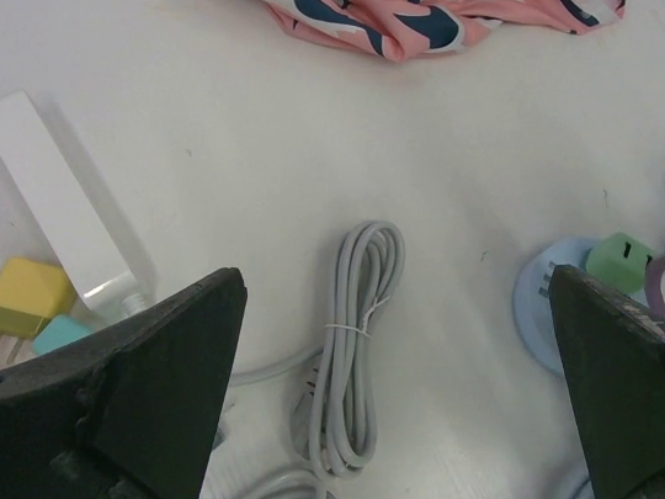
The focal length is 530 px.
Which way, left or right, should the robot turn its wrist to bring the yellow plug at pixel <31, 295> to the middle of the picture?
left
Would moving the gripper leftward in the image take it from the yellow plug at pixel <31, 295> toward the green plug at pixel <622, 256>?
no
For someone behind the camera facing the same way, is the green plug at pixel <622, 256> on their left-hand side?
no
